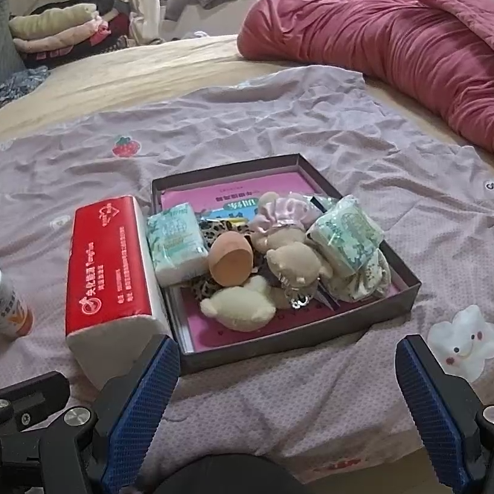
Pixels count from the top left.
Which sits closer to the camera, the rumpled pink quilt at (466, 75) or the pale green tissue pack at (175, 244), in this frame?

The pale green tissue pack.

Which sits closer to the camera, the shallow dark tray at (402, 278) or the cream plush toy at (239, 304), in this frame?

The cream plush toy.

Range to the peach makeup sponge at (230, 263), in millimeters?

Around 319 millimeters.

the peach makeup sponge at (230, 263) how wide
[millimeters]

Around 41 millimeters.

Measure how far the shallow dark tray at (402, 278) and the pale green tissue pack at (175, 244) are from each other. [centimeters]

Around 22.4 centimeters.

